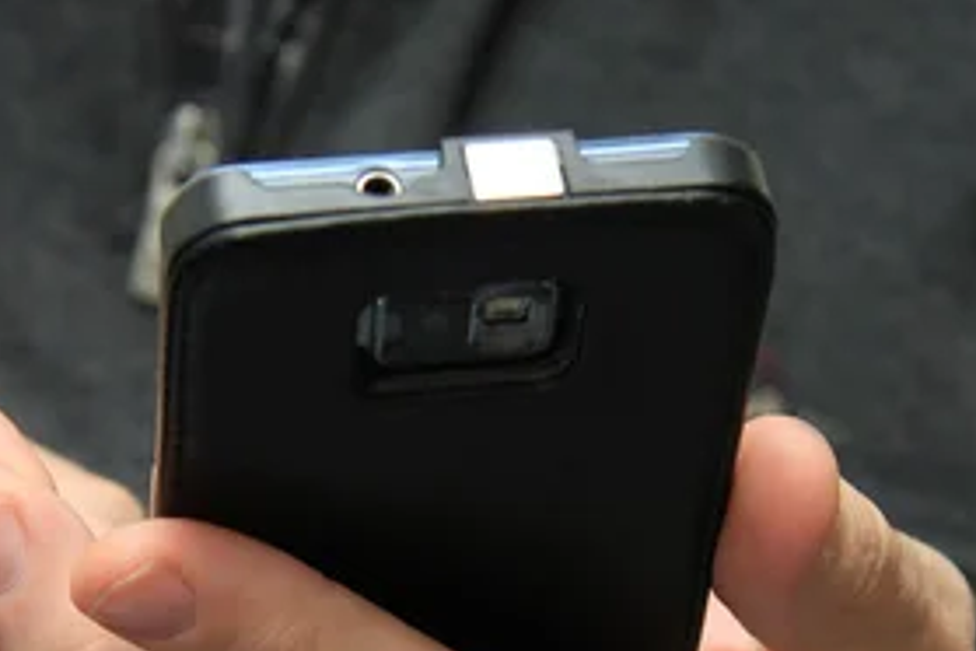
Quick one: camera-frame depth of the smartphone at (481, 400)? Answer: 40.5 centimeters
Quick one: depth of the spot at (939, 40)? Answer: 57.2 centimeters
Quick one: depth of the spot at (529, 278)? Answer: 38.9 centimeters
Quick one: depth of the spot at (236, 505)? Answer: 41.2 centimeters
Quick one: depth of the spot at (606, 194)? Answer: 38.1 centimeters
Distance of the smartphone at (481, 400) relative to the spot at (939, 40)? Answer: 19.6 centimeters
